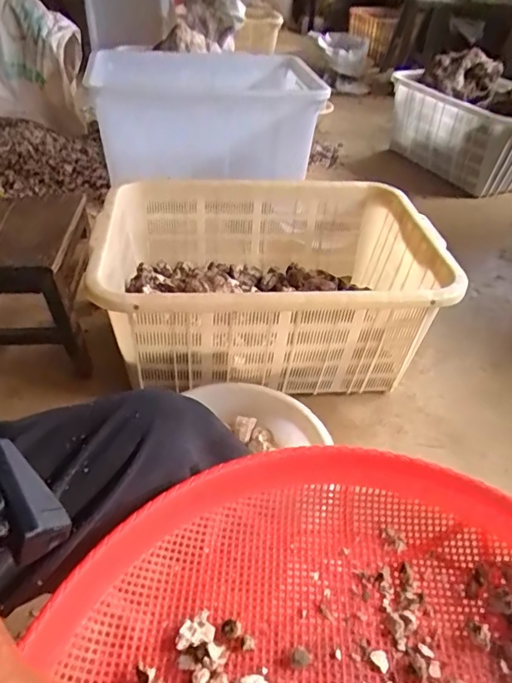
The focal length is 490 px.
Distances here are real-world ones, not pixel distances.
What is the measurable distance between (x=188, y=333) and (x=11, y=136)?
128.9 cm

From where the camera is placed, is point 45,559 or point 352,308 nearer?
point 45,559

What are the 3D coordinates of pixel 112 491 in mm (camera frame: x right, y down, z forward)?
(-119, 124, 410)

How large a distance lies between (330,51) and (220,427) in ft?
8.39

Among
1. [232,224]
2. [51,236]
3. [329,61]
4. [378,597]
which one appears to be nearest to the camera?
[378,597]

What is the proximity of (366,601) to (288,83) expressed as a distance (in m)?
1.63

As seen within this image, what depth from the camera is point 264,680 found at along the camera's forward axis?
38.1 cm

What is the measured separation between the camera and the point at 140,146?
1.64 metres

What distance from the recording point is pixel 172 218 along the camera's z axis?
1092 mm

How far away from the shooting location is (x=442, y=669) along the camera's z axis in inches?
15.80

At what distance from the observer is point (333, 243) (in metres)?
1.20

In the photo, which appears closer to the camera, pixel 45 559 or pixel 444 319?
pixel 45 559

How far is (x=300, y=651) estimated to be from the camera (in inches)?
15.60

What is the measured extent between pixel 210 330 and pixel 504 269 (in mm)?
995

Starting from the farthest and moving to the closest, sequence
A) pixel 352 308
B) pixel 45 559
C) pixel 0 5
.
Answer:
pixel 0 5, pixel 352 308, pixel 45 559

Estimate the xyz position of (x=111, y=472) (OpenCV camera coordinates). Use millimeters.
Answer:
(-121, 110, 415)

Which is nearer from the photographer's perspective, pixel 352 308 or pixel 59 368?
pixel 352 308

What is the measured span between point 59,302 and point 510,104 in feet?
4.46

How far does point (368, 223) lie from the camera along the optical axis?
3.594 ft

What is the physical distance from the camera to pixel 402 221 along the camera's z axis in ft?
3.35

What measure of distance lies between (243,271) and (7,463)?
2.815ft

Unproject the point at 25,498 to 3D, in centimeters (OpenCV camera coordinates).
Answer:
(-13.2, 9.0, 28.2)

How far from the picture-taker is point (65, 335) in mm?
911
